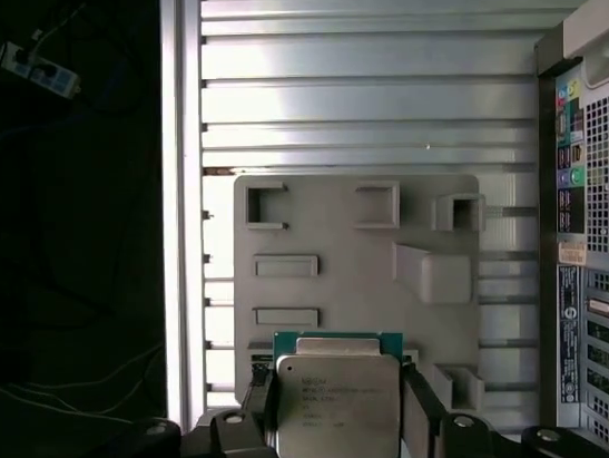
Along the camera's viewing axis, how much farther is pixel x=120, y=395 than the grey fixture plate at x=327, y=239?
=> 0.86 m
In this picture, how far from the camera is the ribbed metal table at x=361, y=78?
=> 0.40 m
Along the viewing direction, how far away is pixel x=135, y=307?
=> 1.24 m
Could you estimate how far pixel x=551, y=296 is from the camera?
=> 0.38 m
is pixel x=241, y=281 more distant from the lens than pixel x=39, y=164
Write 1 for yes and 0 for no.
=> 0
